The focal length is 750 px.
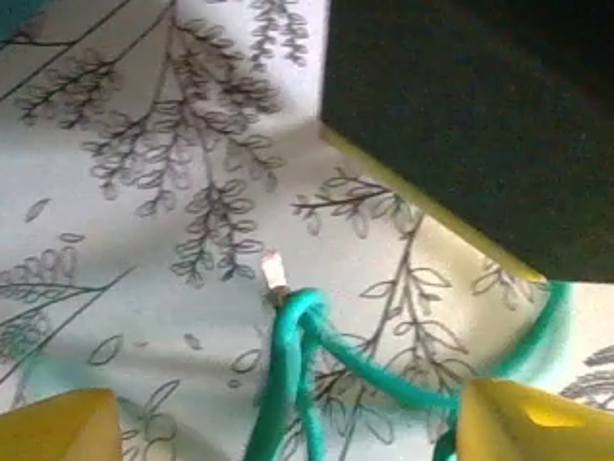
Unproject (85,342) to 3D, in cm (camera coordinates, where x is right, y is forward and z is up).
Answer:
(-3.7, 12.6, -1.8)

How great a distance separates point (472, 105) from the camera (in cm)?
6.8

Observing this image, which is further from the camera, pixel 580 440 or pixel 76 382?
pixel 76 382

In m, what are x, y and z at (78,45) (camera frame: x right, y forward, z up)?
(-0.043, 0.136, 0.035)

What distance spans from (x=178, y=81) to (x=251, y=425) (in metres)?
0.06

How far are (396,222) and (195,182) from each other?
0.120ft

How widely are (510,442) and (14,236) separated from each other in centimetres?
8.9

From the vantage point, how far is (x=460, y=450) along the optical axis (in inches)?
3.76

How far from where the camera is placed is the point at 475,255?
13.7 cm

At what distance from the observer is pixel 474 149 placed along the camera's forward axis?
75mm

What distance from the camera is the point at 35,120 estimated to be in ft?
0.43

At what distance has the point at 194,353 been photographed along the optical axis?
0.420 ft

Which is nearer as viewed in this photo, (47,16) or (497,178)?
(497,178)

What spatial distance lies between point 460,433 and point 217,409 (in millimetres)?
47

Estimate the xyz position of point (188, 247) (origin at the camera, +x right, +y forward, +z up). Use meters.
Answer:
(-0.021, 0.131, -0.003)

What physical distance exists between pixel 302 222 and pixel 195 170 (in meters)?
0.02

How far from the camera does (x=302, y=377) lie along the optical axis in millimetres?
129

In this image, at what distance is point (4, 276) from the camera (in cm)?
12.7

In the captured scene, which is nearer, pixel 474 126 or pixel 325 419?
pixel 474 126

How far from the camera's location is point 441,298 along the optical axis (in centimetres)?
13.5
